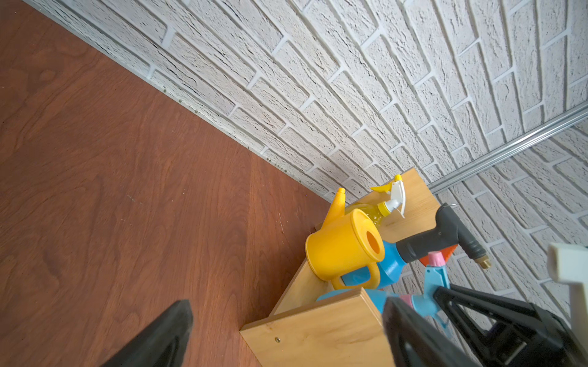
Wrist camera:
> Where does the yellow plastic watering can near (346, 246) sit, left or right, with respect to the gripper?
right
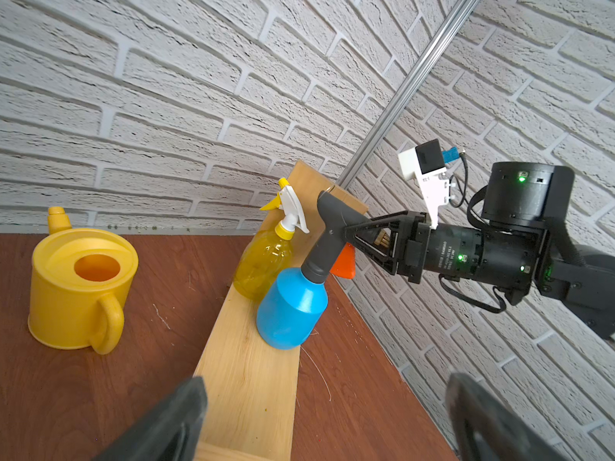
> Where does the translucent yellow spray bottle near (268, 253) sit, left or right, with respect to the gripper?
left
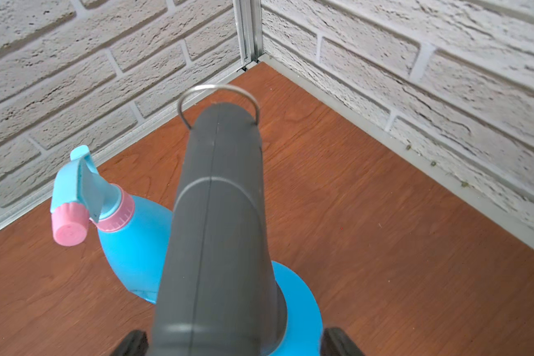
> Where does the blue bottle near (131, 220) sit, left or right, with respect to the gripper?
left
